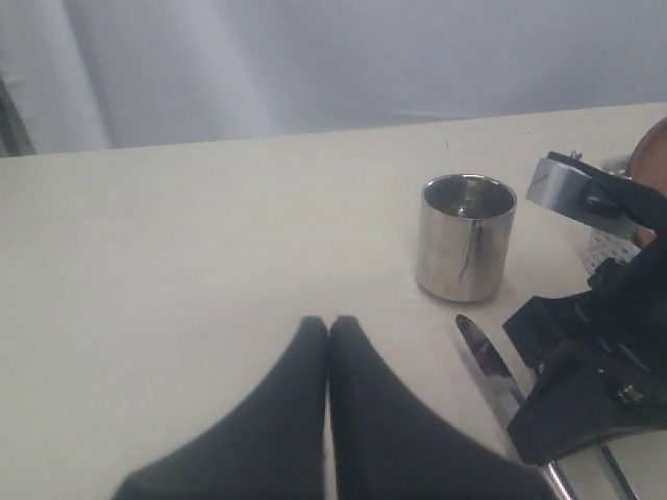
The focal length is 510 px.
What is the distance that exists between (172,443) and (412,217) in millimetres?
297

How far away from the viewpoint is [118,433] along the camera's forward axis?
32.0cm

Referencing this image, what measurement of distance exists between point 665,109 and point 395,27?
38.5 centimetres

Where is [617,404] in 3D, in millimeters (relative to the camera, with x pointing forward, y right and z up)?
(217, 120, -75)

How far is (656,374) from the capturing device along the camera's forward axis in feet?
0.69

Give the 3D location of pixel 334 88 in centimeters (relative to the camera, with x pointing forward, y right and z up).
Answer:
(80.5, 0.4, 21.8)

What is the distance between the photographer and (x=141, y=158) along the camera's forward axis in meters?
0.66

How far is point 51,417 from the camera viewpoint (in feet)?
1.09

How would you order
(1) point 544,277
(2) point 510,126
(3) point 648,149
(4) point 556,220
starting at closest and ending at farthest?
1. (3) point 648,149
2. (1) point 544,277
3. (4) point 556,220
4. (2) point 510,126

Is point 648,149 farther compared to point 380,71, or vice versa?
point 380,71

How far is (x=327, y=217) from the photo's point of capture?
514mm

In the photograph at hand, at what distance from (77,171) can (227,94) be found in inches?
10.08

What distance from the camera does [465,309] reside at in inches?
15.39

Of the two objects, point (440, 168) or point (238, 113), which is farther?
point (238, 113)

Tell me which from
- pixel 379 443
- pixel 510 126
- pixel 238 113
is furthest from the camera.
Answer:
pixel 238 113

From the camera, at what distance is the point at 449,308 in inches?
15.46

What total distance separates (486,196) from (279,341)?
19.2cm

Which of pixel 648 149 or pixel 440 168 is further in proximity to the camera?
pixel 440 168

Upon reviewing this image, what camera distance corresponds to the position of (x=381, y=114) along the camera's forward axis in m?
0.84

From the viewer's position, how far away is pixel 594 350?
0.21 metres

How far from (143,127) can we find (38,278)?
423mm

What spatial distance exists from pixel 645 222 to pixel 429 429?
0.652 feet

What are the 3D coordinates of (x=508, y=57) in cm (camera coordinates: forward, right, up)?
(79.0, 27.0, 25.9)
